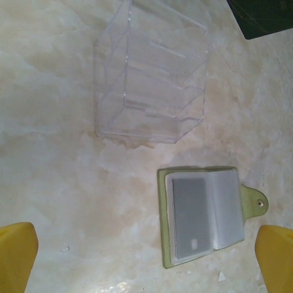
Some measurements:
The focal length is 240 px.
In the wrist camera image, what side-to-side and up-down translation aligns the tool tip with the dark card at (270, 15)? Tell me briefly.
Approximately 9.1 cm to the right and 8.4 cm up.
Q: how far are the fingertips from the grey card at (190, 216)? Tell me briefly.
Approximately 19.5 cm.
